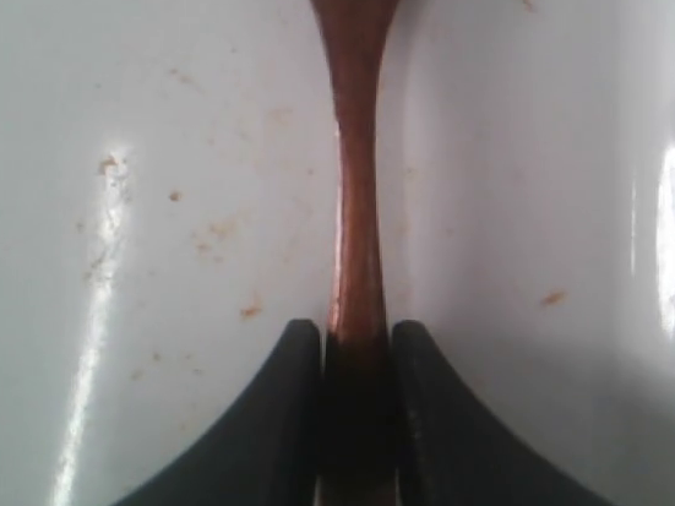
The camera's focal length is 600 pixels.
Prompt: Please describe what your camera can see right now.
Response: A brown, spoon-like utensil runs down the middle of the view, with its lower part between two dark gripper fingers. Behind it is a shiny, pale surface scattered with small brown specks and crumbs. Bright streaks of reflected light show on the left and right sides.

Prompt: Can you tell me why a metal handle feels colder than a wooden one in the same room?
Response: Metal conducts heat away from your skin faster than wood does, so it feels colder at the same temperature.

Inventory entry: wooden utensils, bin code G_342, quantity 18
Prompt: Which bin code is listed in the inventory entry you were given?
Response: Bin code G_342

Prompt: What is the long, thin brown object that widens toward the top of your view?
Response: It looks like a brown wooden spoon or a similar utensil.

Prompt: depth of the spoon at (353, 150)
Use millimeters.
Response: 110 millimetres

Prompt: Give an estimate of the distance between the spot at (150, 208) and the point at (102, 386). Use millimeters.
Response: 37 millimetres

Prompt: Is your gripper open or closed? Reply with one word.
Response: Closed

